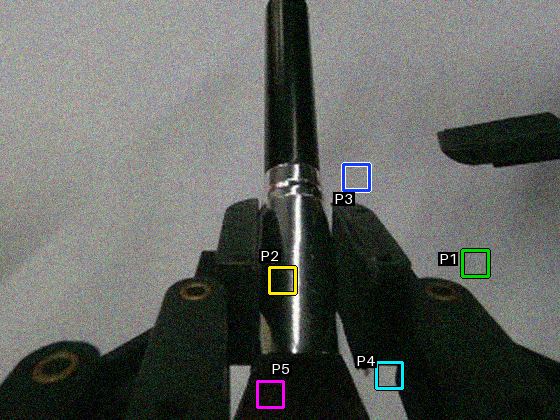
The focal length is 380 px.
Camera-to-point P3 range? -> Roughly 0.226 m
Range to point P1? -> Roughly 0.206 m
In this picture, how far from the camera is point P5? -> Roughly 0.069 m
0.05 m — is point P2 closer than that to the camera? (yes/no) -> No
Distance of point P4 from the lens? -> Roughly 0.175 m
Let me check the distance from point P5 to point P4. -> Roughly 0.125 m
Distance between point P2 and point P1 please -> Roughly 0.161 m
